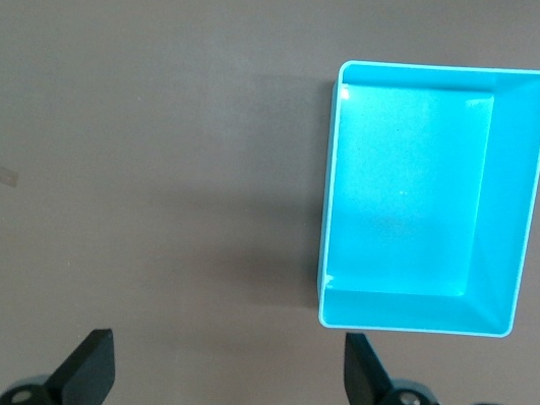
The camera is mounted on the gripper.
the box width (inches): 9.7
